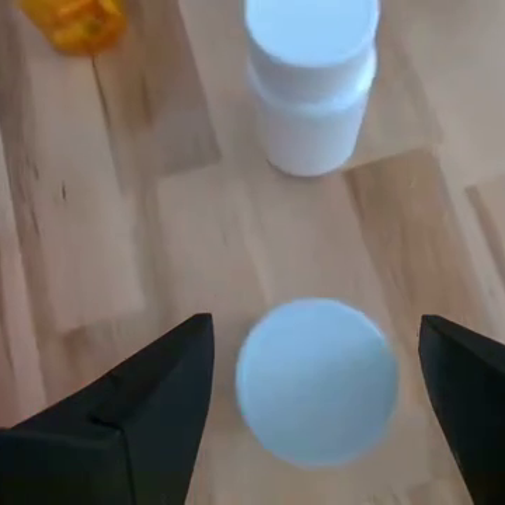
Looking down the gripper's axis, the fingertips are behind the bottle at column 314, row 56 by 0.030 metres.
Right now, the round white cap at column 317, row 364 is 0.013 metres from the gripper tips.
